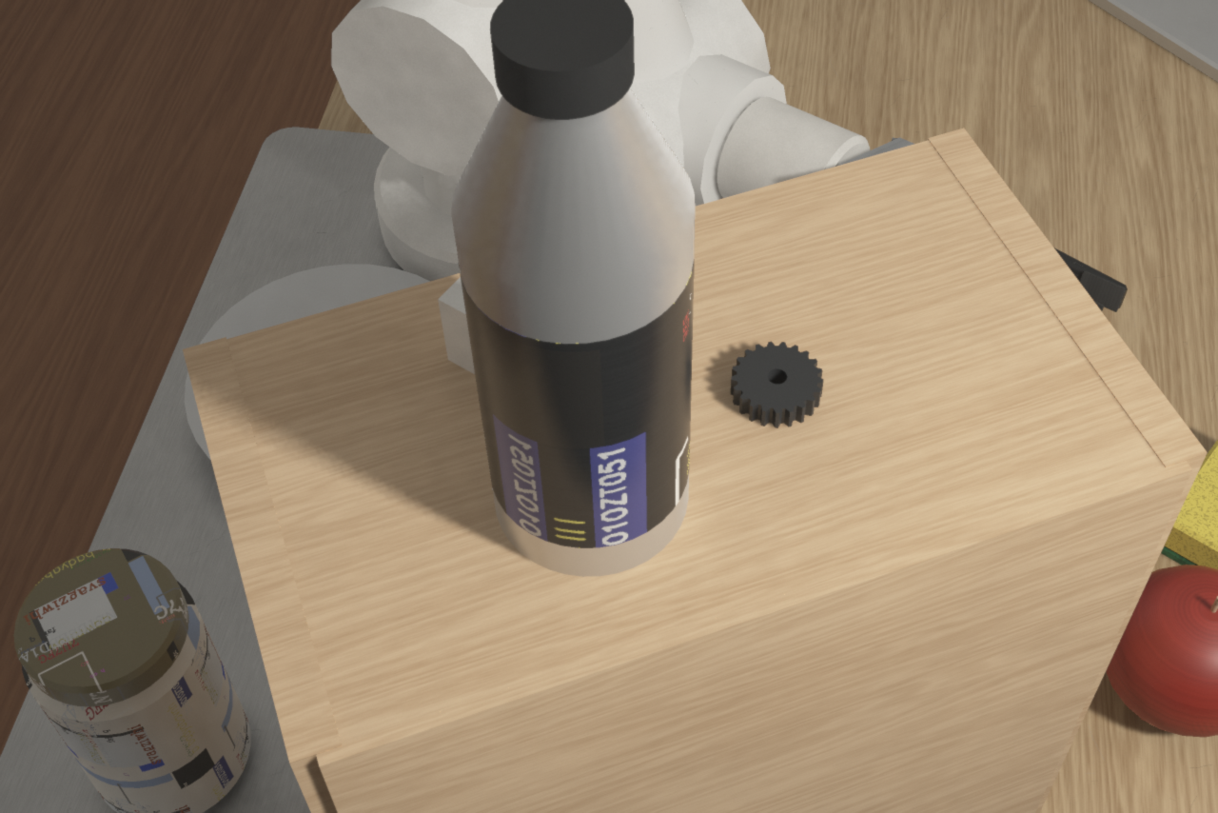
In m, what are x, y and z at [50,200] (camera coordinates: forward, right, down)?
(2.189, -0.777, -0.287)

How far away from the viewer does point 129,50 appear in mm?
2382

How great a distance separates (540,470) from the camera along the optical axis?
40.8 cm

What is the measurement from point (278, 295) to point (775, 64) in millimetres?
360

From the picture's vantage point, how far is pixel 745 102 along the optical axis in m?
0.83

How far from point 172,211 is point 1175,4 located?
1500mm

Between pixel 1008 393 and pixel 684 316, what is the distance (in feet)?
0.47

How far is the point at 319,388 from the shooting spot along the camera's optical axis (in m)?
0.49

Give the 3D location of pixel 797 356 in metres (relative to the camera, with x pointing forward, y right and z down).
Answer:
(0.483, 0.058, -0.015)

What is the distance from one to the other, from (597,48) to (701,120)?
50.5 cm

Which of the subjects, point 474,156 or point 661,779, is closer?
point 474,156

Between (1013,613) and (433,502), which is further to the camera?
(1013,613)

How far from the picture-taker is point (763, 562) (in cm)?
44.7

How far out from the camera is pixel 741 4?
868 mm

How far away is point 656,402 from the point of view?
0.39 meters

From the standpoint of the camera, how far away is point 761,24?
1.04 meters

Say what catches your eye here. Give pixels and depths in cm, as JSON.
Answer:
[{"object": "jar", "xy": [133, 683], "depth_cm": 61.5}, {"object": "bottle", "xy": [579, 293], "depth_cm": 35.1}]

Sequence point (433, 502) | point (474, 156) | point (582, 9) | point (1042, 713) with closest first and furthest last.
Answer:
point (582, 9), point (474, 156), point (433, 502), point (1042, 713)
